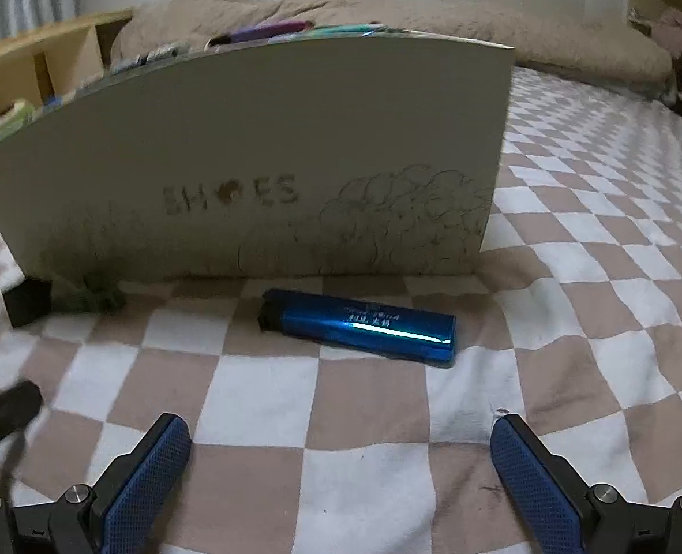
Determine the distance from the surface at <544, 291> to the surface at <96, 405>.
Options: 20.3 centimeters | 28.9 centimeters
20.3 centimeters
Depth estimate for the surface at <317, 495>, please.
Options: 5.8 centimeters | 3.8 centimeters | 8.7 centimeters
8.7 centimeters
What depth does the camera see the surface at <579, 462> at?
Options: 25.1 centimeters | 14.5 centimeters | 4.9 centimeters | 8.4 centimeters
8.4 centimeters
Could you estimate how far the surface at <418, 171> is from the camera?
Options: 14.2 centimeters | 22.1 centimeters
14.2 centimeters
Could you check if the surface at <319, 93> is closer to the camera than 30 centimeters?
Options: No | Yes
Yes
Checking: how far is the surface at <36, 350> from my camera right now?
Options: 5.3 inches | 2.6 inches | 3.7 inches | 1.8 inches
5.3 inches
